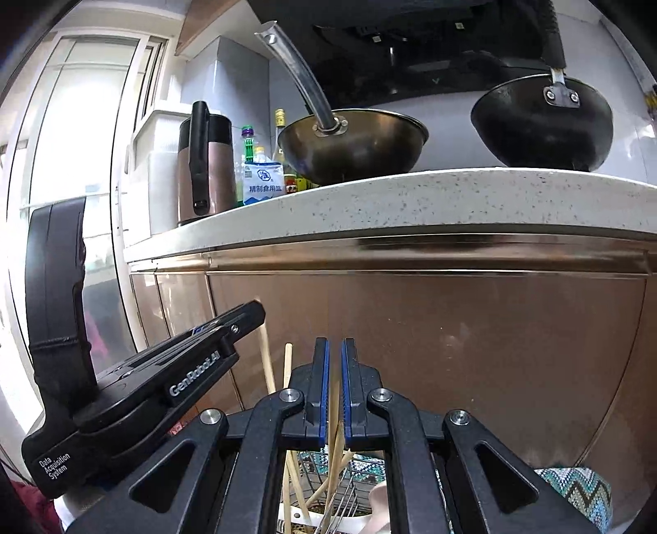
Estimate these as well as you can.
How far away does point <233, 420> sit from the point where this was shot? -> 6.9cm.
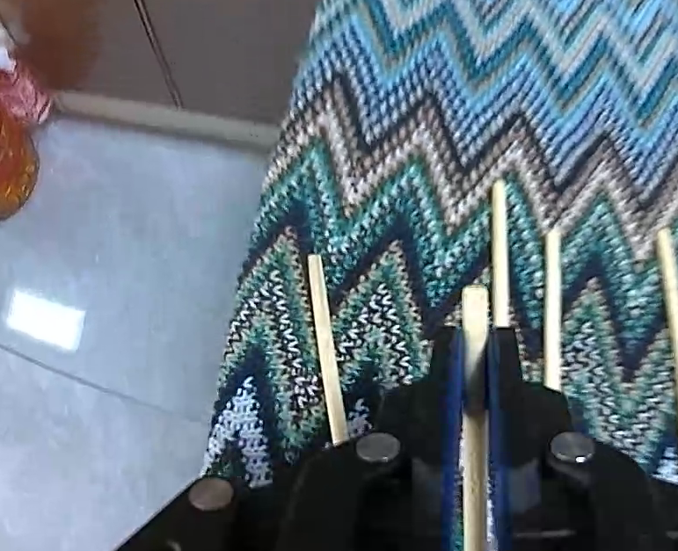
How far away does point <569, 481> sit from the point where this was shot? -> 7.4cm.
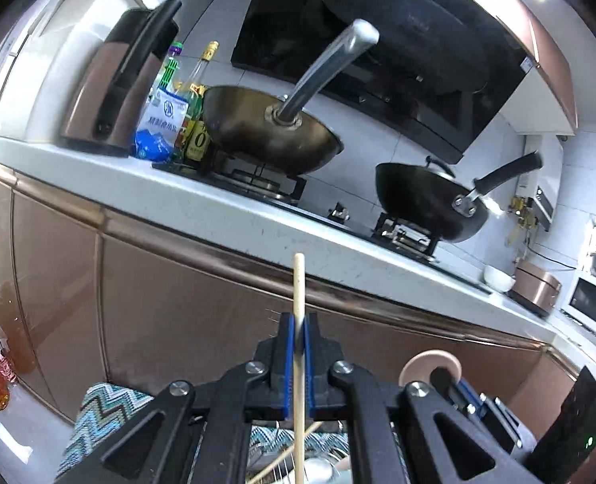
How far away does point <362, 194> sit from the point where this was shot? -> 82.8cm.
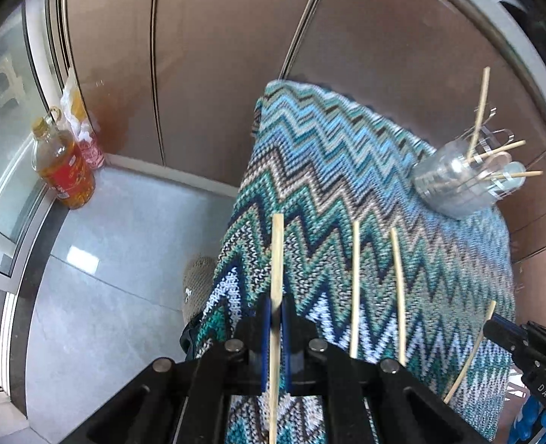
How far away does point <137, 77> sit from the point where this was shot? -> 35.9cm.
